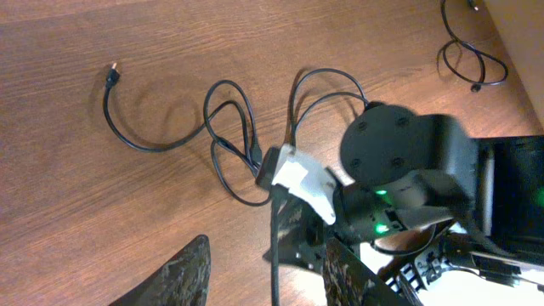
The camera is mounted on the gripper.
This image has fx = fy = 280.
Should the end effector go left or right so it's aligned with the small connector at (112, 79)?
Left.

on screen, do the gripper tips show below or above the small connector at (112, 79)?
Below.

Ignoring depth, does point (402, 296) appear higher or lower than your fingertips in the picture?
Lower.

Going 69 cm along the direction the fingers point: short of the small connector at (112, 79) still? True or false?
False.

